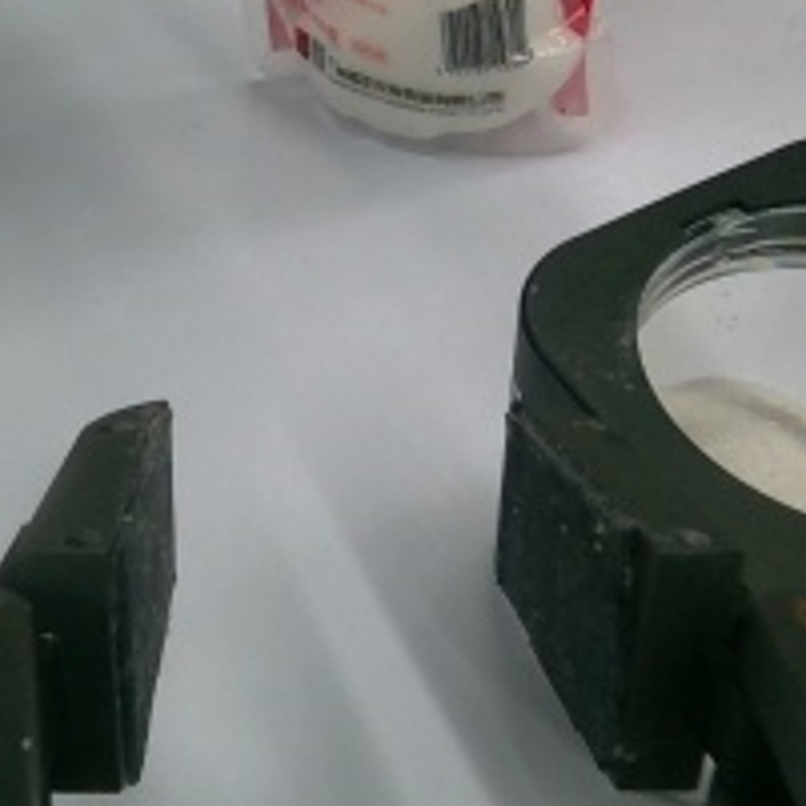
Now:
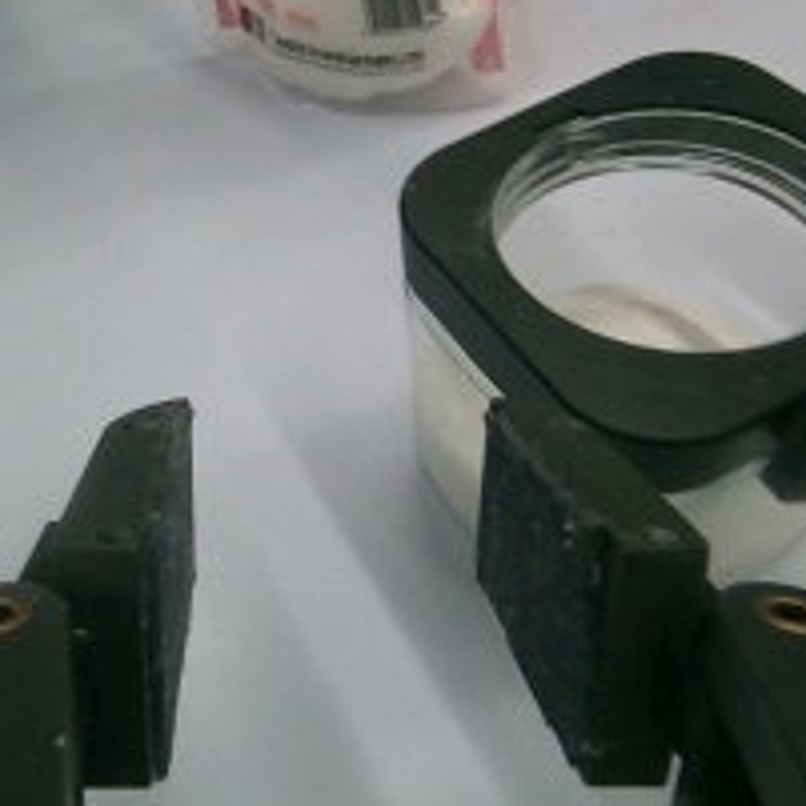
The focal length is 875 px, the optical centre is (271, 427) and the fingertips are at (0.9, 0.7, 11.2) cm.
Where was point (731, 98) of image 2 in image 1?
out of view
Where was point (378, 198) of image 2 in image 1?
[445, 251]
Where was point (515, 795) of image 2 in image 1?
out of view
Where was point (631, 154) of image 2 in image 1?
[787, 252]
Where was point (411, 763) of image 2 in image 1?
out of view
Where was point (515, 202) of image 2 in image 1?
[652, 304]
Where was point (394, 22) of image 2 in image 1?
[475, 59]
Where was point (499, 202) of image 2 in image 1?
[640, 311]
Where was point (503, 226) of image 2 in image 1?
[639, 337]
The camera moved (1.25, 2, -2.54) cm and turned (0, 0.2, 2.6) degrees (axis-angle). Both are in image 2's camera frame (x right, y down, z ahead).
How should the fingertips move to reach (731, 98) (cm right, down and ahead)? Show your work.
Match in image 1: out of view, so can't triangulate
Depth by eye ≈ 15.3 cm
Right of the camera = (x − centre x) × depth / focal length = (731 − 271) × 15.3 / 875 = 8.0 cm
Down from the camera = (y − centre y) × depth / focal length = (98 − 427) × 15.3 / 875 = -5.8 cm
From the fingertips = (right, down, depth) − fingertips = (8.0, -5.8, 15.3) − (0.9, 0.7, 11.2) = (7.1, -6.5, 4.1) cm
If I closed now, would that point be between the fingertips? no
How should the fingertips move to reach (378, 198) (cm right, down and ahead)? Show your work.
Match in image 1: (445, 251)
Lens distortion: small
With the camera's turn undone = (445, 251) rotated by (0, -0.2, -2.6) degrees = (434, 243)
Disparity in x = 434 − 378 = 56 px
Pixels from centre = 434 − 271 = 163 px
Depth = (focal length × move right − pixels from centre × move ahead) / disparity = (875 × 1.25 − 163 × (-2.54)) / 56 = (1093.75 − (-414.02)) / 56 = 1507.77 / 56 = 26.9 cm
Right of the camera = (x − centre x) × depth / focal length = (378 − 271) × 26.9 / 875 = 3.3 cm
Down from the camera = (y − centre y) × depth / focal length = (198 − 427) × 26.9 / 875 = -7.0 cm
From the fingertips = (right, down, depth) − fingertips = (3.3, -7.0, 26.9) − (0.9, 0.7, 11.2) = (2.4, -7.7, 15.7) cm
If I closed now, would that point be between the fingertips? no
